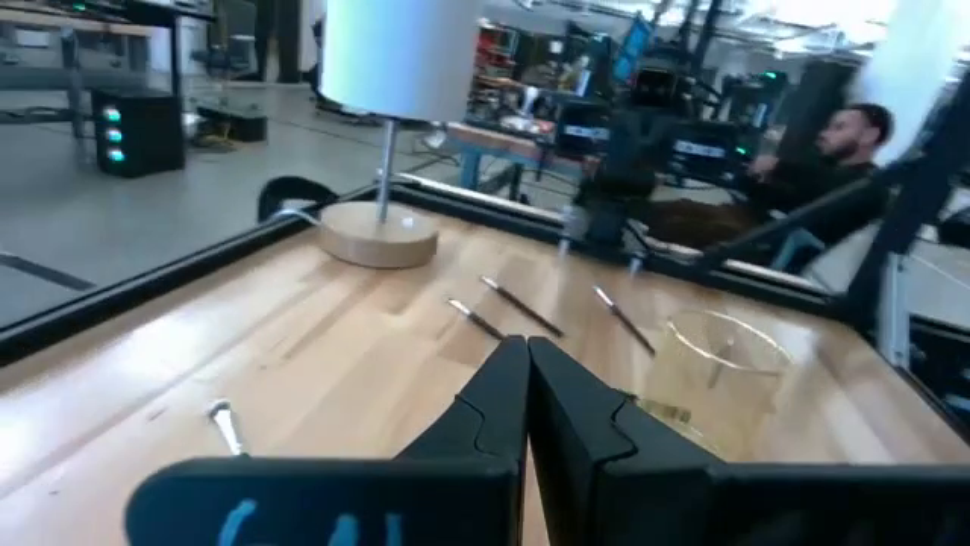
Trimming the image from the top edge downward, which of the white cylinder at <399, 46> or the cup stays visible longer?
The cup

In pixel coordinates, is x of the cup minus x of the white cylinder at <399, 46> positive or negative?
Positive

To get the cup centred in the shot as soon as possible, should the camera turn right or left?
Right

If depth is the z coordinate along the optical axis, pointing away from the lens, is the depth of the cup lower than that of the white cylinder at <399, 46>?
Yes

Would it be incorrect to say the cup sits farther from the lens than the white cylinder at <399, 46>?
Yes

